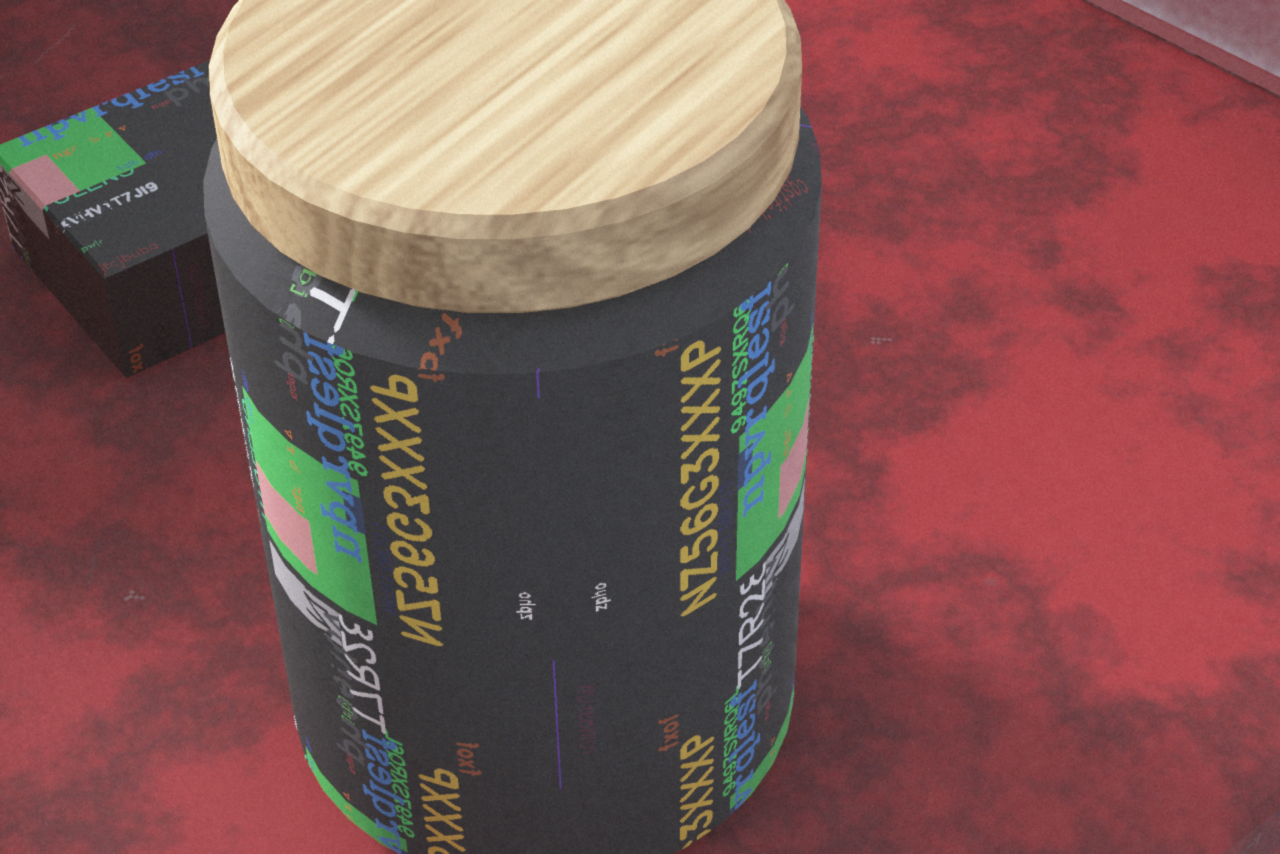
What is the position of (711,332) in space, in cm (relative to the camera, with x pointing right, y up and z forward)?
(0.9, 1.2, 28.5)

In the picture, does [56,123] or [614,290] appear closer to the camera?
[614,290]

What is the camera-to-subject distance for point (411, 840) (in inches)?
13.77

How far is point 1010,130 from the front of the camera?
0.493 metres

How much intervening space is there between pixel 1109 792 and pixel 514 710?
0.104m

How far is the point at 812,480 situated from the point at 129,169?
0.142 meters

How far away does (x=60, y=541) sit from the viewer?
1.346 feet

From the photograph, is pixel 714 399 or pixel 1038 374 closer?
pixel 714 399

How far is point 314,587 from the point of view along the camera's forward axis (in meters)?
0.322

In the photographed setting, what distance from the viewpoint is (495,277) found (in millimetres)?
272

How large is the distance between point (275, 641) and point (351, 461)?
105 mm

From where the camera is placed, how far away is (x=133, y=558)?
1.336ft

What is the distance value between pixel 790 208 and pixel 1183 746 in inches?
5.15

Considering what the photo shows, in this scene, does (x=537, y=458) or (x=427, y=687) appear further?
(x=427, y=687)

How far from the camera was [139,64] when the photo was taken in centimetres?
51.4

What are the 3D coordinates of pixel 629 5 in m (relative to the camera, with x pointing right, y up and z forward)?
(-0.001, 0.054, 0.298)

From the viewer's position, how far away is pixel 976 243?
1.530 ft
